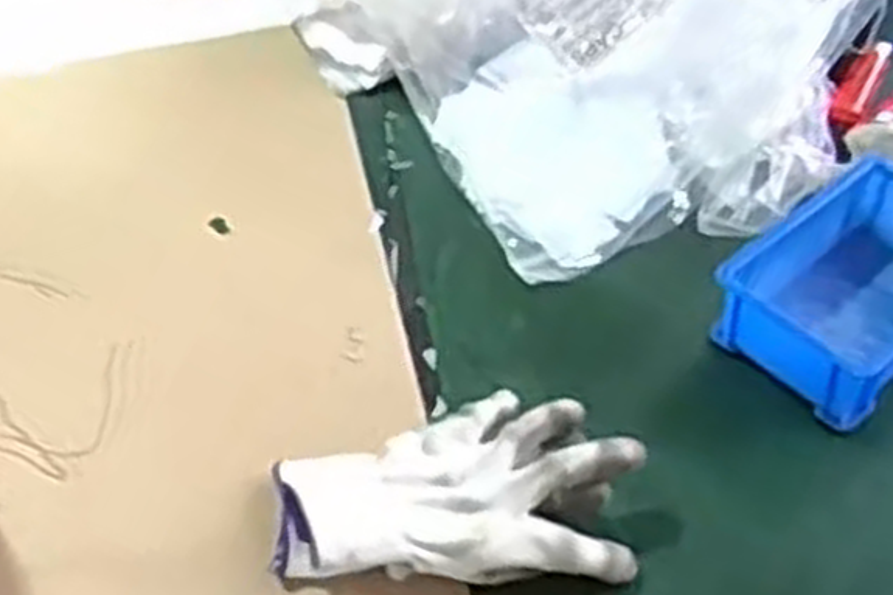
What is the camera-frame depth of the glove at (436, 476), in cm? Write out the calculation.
Opposite edges: (274, 466), (638, 466)
Actual span across the line of sight ≈ 18.2 cm
Apparent span = 638 − 274 = 364 px
Focal length ≈ 1240 px
Depth = focal length × actual span ÷ apparent span = 1240 × 18.2 ÷ 364 = 62.0 cm
